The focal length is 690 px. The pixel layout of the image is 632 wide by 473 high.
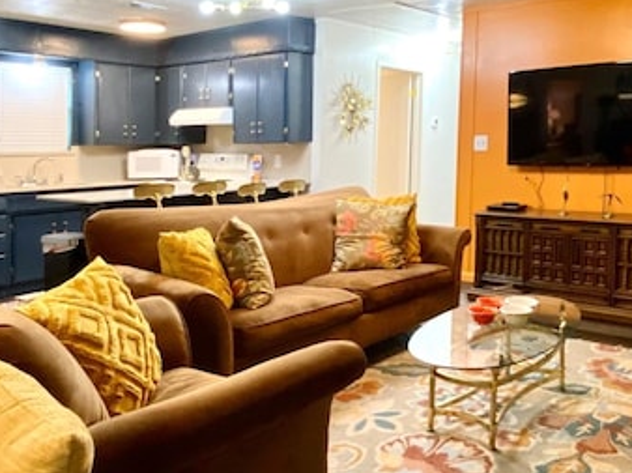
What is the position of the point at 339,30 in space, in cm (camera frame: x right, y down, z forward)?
(23, -202, 678)

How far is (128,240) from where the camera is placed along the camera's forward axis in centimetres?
345

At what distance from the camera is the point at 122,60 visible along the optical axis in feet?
24.7

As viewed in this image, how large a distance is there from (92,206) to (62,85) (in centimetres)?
186

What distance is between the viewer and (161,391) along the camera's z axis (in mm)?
2166

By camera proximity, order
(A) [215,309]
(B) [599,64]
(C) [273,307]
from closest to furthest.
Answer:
(A) [215,309], (C) [273,307], (B) [599,64]

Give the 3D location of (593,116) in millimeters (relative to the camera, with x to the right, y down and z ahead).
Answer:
(2155, -929, 5360)

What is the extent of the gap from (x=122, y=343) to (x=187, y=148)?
6.18 m

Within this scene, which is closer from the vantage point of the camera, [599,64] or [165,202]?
[599,64]

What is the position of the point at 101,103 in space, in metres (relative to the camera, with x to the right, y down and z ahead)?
(-2.28, -1.42, 7.38)

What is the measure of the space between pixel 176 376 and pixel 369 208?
2359 mm

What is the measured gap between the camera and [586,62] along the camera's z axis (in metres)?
5.43

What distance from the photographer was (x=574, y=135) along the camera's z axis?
17.9ft

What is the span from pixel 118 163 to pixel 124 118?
21.6 inches

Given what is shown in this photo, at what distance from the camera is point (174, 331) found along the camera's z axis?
2.57 meters

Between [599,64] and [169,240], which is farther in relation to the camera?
[599,64]

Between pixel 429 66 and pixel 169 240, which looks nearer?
pixel 169 240

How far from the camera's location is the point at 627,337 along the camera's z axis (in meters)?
4.58

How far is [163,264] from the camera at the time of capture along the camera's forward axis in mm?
3244

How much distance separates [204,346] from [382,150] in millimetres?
5950

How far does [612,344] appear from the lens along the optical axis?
4375 millimetres

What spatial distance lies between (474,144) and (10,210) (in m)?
4.16

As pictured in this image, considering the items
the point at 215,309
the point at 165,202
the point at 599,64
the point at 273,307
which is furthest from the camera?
the point at 165,202
